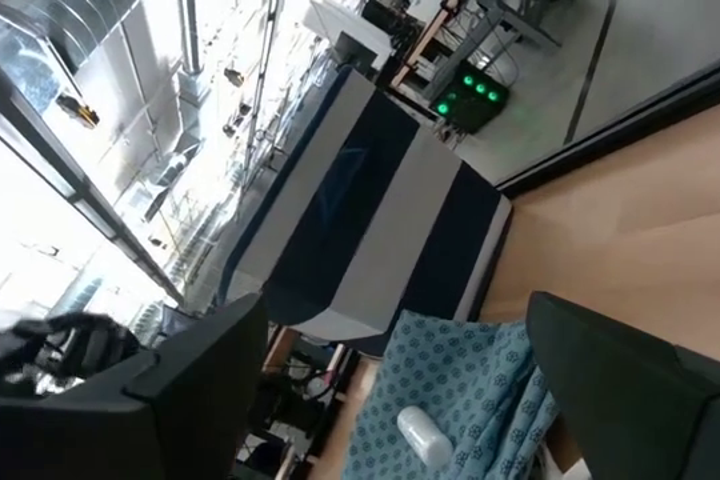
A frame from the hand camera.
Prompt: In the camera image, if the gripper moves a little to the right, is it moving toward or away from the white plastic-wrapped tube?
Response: Toward.

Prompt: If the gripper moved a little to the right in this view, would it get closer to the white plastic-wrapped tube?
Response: Yes.

